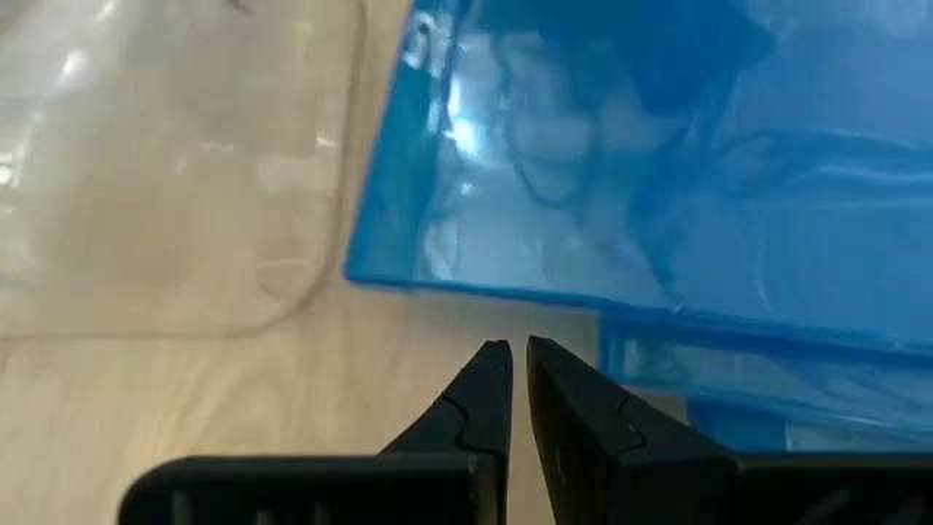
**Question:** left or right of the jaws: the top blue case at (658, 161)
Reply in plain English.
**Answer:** Going by the photo, right.

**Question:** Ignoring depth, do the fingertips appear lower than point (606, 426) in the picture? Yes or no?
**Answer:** No.

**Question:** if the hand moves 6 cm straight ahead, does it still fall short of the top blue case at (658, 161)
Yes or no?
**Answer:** No

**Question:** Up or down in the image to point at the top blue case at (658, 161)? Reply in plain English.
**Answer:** Go up.

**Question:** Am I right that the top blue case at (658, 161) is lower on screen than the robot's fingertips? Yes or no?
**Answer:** No.

